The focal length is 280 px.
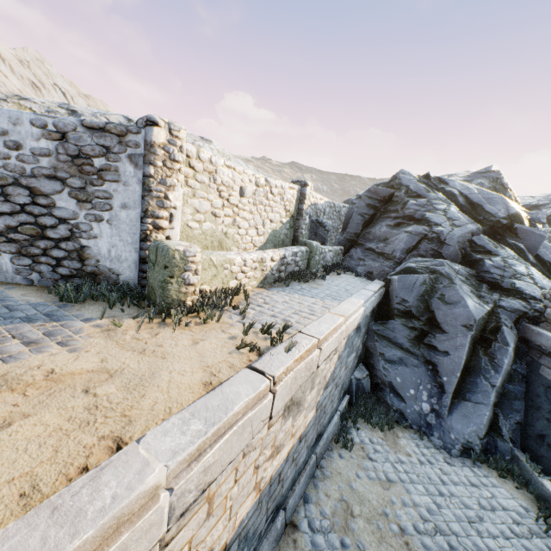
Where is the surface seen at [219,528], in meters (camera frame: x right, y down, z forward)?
(-0.58, 2.58, 2.82)

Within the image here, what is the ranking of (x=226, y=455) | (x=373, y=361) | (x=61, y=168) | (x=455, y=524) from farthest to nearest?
(x=373, y=361)
(x=455, y=524)
(x=61, y=168)
(x=226, y=455)

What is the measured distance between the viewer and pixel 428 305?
855cm

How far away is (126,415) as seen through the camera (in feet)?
8.01

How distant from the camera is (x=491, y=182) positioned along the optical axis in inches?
631

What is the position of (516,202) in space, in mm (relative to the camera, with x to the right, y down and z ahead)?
(15025, -4526, 17141)

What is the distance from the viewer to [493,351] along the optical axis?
24.7ft

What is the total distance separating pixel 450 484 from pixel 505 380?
3.24m

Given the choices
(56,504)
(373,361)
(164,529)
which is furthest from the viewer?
(373,361)

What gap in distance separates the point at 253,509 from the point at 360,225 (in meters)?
11.5

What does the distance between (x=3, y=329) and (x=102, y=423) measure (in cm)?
236

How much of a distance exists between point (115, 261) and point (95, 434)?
3.60 metres

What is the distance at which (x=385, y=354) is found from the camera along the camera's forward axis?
8.42 metres

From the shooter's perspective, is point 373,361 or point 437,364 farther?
point 373,361

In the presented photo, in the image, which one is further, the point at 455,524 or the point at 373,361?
the point at 373,361

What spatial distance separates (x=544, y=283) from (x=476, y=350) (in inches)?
124

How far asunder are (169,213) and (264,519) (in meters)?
5.23

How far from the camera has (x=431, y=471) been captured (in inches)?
252

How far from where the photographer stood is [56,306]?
14.3 ft

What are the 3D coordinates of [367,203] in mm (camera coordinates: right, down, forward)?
(4199, -3292, 12617)

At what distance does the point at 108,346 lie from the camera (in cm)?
346

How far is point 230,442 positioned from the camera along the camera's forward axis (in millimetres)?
2445

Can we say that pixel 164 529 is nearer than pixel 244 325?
Yes
